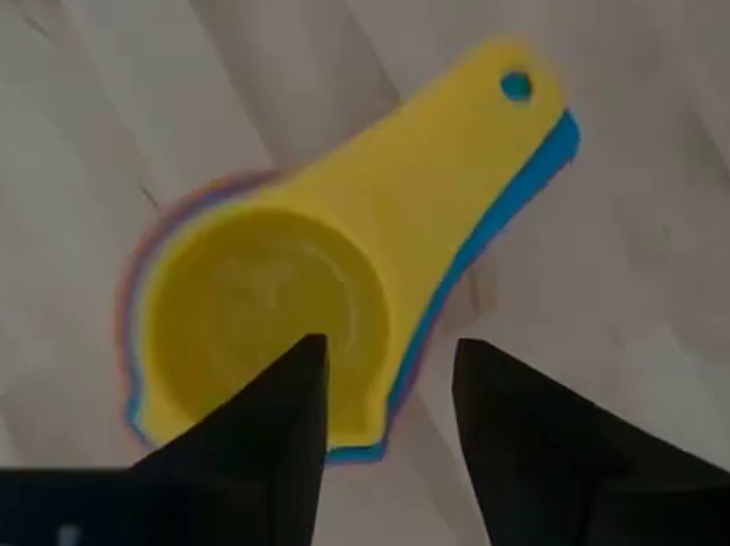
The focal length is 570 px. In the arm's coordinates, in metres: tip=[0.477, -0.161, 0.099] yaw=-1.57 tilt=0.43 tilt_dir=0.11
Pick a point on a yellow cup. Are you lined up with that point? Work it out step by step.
Yellow cup: pixel (307, 296)
Going straight down, the gripper lands at: (395, 351)
Offset right in the picture ≈ -0.023 m
Offset up in the picture ≈ 0.014 m
Picture right, in the arm's axes = (cos(yaw), sin(yaw)) = (cos(-1.57), sin(-1.57)) = (0.001, -1.000)
Picture up, in the arm's axes = (-sin(yaw), cos(yaw)) = (1.000, 0.001)
Move = offset right × picture right + offset up × picture up = -0.023 × (0.001, -1.000) + 0.014 × (1.000, 0.001) = (0.014, 0.023) m
New position = tip + move = (0.477, -0.161) + (0.014, 0.023) = (0.491, -0.138) m
Distance to move = √(0.014² + 0.023²) = 0.027 m
Lined up (within 0.02 m)? 0.027 ≥ 0.02, so no
